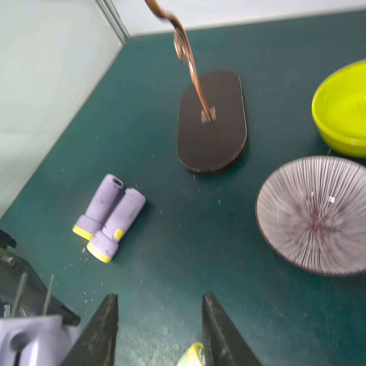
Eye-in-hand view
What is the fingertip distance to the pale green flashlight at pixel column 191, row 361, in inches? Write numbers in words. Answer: seven inches
